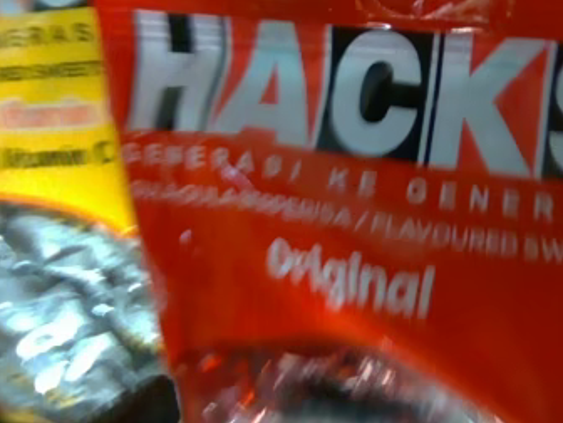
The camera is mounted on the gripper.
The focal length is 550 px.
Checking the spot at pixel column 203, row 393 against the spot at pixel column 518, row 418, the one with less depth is the spot at pixel column 518, row 418.
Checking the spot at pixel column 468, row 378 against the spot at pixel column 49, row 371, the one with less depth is the spot at pixel column 468, row 378.
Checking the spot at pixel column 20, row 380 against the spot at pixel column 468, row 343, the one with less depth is the spot at pixel column 468, row 343.
